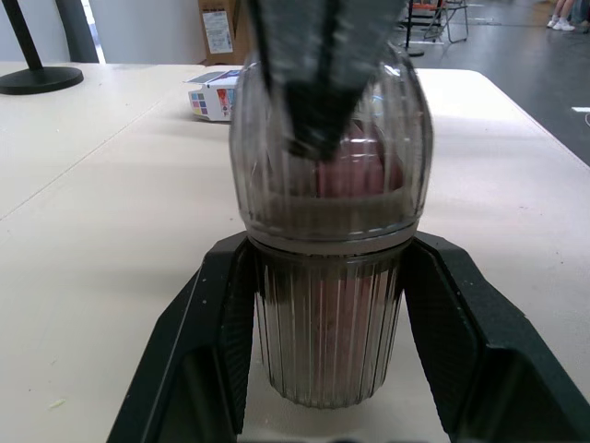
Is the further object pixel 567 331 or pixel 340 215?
pixel 567 331

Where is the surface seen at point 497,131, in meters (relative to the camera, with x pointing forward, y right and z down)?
(0.345, 0.197, -0.089)

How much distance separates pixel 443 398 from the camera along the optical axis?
7.1 centimetres

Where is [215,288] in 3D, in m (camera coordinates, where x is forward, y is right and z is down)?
(0.068, -0.015, 0.013)

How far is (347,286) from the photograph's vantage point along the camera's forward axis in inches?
3.13

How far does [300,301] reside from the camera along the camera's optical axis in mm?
84

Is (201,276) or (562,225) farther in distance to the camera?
(562,225)

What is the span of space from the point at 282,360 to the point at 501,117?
38.6 cm

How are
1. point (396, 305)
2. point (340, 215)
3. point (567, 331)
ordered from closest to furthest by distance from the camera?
point (340, 215) → point (396, 305) → point (567, 331)

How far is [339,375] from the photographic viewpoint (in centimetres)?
9.7

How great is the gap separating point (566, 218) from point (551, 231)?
0.070 feet

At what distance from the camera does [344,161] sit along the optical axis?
6.8 centimetres

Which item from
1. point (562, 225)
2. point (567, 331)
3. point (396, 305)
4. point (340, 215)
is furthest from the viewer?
point (562, 225)

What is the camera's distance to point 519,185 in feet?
0.847

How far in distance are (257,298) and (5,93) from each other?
1.846 feet

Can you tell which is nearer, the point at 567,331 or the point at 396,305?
the point at 396,305

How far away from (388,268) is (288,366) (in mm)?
43

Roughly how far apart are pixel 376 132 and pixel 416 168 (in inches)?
0.45

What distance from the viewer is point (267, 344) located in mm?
103

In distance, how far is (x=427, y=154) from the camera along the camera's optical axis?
8.1cm

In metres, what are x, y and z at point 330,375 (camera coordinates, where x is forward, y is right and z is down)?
(0.096, 0.009, 0.041)

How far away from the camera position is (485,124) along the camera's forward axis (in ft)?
1.185

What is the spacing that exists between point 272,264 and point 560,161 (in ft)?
1.029
